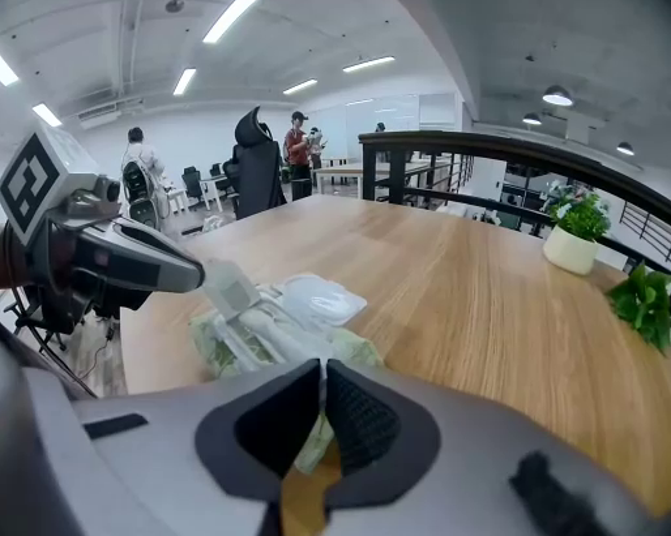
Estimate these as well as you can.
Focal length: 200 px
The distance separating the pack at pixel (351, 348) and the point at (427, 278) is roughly 8.5 inches.
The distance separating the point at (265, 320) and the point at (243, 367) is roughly 1.7 inches.
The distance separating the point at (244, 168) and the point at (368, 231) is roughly 35.8 inches.
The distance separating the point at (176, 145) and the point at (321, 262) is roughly 239.2 inches.
